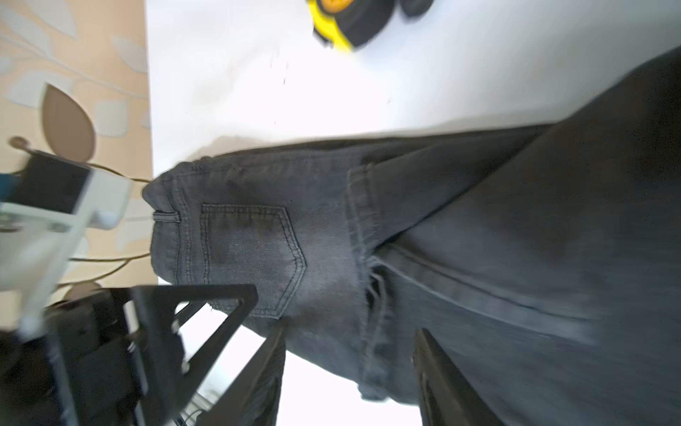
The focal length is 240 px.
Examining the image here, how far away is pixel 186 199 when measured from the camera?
29.8cm

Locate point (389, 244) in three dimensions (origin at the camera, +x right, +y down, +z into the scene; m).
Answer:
(0.032, 0.026, 0.175)

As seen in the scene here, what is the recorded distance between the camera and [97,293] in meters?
0.14

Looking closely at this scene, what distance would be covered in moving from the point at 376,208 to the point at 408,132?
72 mm

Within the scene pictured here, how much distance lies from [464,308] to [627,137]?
0.12 m

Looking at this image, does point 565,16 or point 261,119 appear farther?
point 261,119

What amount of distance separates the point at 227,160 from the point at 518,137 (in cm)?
26.7

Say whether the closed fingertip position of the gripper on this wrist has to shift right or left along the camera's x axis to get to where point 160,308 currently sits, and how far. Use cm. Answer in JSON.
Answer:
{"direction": "left", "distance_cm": 10.3}

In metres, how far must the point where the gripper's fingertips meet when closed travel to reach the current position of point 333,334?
0.14

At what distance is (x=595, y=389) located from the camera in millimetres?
131

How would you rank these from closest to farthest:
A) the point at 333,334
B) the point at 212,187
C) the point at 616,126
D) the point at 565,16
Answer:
1. the point at 616,126
2. the point at 565,16
3. the point at 333,334
4. the point at 212,187

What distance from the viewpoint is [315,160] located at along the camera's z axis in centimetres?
21.6

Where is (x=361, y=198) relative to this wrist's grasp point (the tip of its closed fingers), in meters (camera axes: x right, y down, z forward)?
(0.012, -0.056, 0.075)

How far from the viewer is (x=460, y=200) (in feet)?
0.50

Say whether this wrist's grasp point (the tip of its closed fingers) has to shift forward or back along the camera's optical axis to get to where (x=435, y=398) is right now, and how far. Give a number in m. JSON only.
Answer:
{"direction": "back", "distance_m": 0.020}

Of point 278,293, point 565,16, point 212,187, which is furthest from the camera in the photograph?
point 212,187

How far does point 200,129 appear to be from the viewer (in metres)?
0.33

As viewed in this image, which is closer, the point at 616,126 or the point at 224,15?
the point at 616,126

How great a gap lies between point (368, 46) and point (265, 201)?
17.3 centimetres

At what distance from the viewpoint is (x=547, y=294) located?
0.419 feet

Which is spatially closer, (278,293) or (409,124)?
(409,124)

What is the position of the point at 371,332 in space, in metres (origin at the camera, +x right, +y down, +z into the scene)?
(0.021, 0.096, 0.195)

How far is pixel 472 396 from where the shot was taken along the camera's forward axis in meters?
0.06

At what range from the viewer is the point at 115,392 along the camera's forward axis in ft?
0.41

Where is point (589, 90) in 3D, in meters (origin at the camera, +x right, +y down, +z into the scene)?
(0.147, -0.066, 0.144)

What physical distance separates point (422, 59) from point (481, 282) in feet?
0.52

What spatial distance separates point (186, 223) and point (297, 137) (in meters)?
0.19
